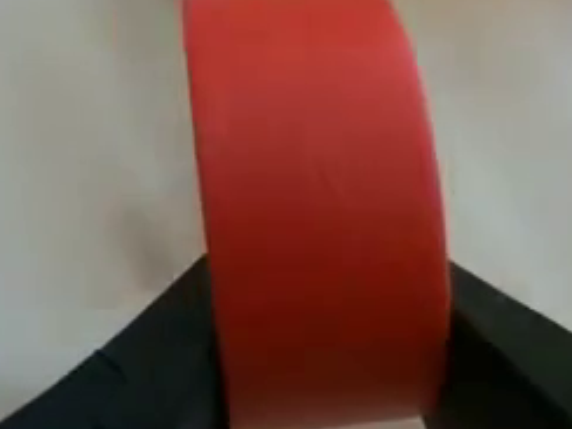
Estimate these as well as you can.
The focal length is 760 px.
Query: Please report the distance between the lens and the spot at x=106, y=92. (in cm) Number only.
Result: 19.8
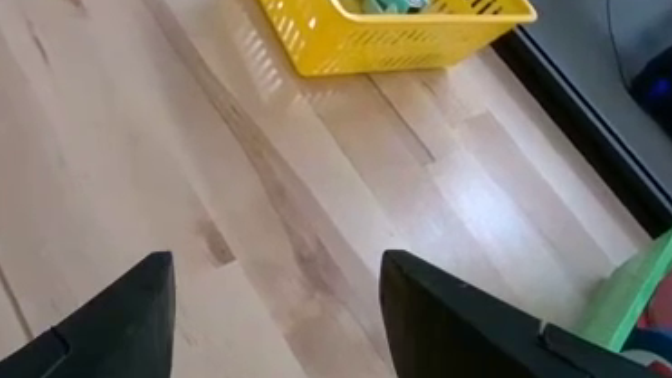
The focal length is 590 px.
Query: Please report the distance between the lens and the spot at x=607, y=37. (in cm) Number only.
Result: 292.3
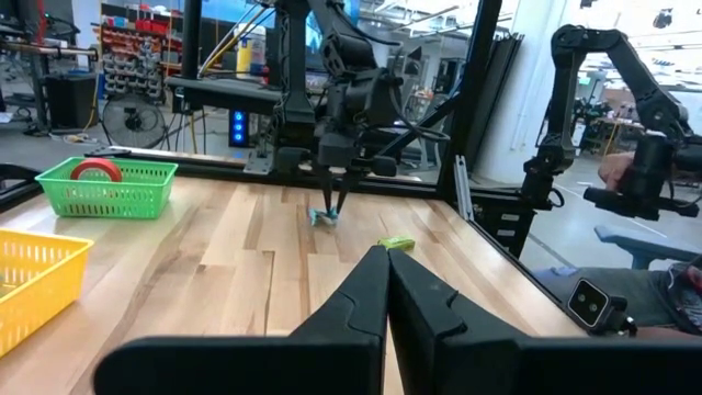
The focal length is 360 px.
Query: Please report the distance between the lens and the spot at x=299, y=88. (in cm) Number only.
Result: 61.9
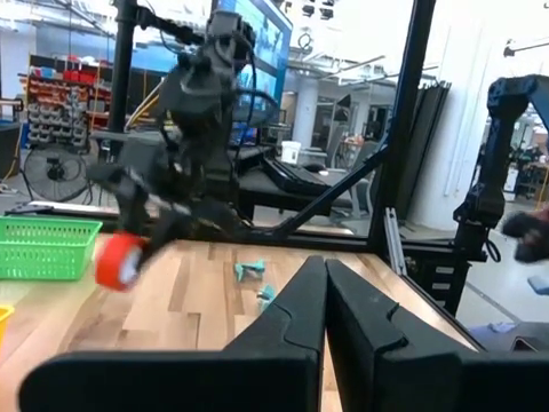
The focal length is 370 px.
Query: Please report the distance between the lens and the spot at x=13, y=359. (in cm) Number only.
Result: 35.9
